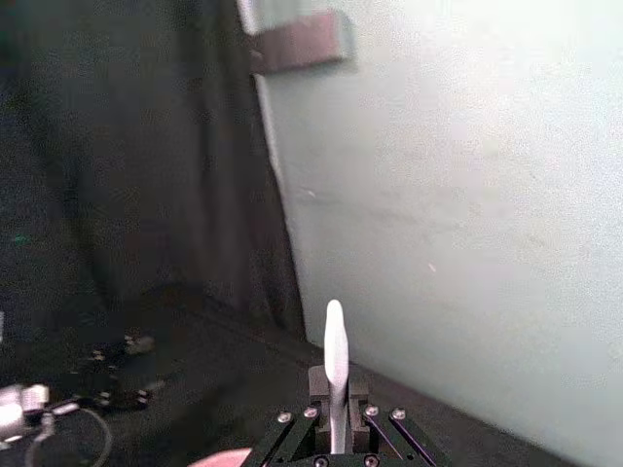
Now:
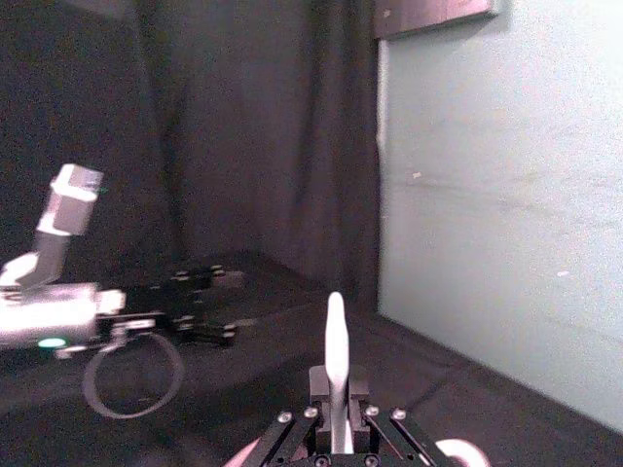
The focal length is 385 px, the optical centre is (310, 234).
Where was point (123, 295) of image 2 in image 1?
[45, 389]
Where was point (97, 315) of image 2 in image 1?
[25, 412]
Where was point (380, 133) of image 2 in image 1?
[272, 156]
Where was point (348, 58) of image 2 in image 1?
[230, 97]
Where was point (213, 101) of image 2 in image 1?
[108, 159]
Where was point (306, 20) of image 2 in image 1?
[182, 69]
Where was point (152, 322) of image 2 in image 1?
[75, 405]
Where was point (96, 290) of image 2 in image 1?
[22, 389]
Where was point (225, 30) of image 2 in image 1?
[104, 93]
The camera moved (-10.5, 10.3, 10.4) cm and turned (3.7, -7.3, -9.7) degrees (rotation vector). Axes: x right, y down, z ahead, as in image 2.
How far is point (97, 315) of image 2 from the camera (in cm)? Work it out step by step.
Same point in image 1: (25, 412)
Lens distortion: small
Without the rotation = (25, 412) rotated by (-3.7, 7.3, 9.7) degrees = (63, 382)
Parallax in y = 382 - 315 = 67 px
Pixels from centre = 382 - 234 = 148 px
Depth = (focal length * move down - pixels from centre * move ahead) / parallax = (385 * 10.3 - 148 * 10.4) / 67 = (3965.5 - 1539.2) / 67 = 2426.3 / 67 = 36.2 cm
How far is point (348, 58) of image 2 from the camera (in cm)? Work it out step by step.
Same point in image 1: (230, 97)
Lens distortion: small
Without the rotation = (230, 97) rotated by (-3.7, 7.3, 9.7) degrees = (302, 119)
Parallax in y = 119 - 58 = 61 px
Pixels from centre = 119 - 234 = -115 px
Depth = (focal length * move down - pixels from centre * move ahead) / parallax = (385 * 10.3 - (-115) * 10.4) / 61 = (3965.5 - (-1196)) / 61 = 5161.5 / 61 = 84.6 cm
